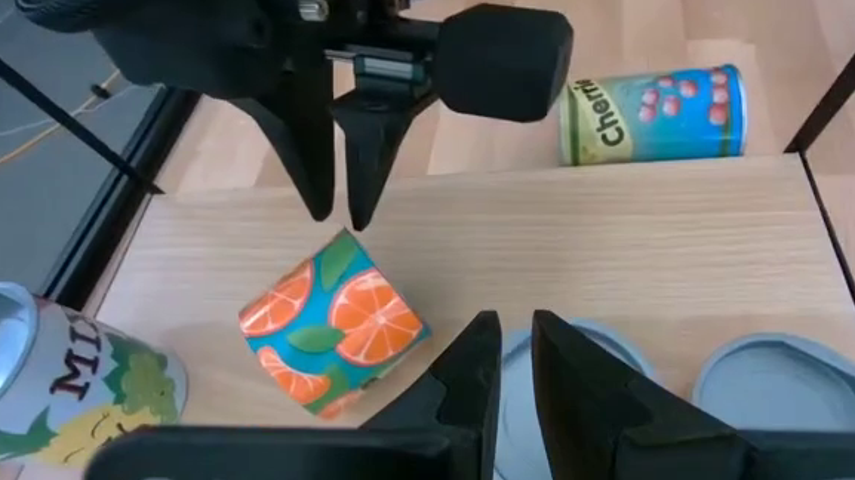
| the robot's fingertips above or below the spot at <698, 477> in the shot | above |
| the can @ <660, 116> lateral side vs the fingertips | right |
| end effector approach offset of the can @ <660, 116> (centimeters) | 17 |
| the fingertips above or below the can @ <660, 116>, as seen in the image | below |
